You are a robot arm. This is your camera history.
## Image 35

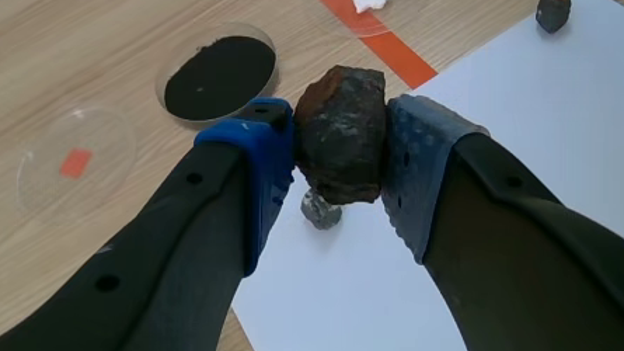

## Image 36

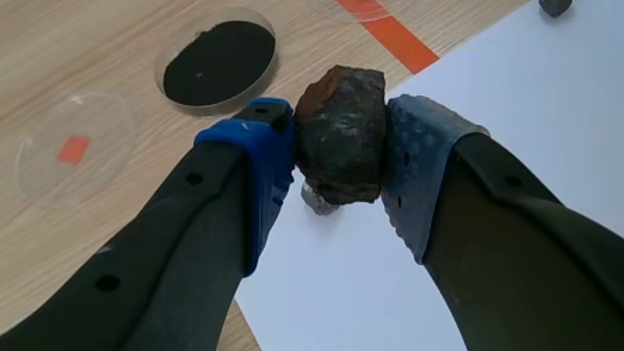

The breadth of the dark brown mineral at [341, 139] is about 2 cm.
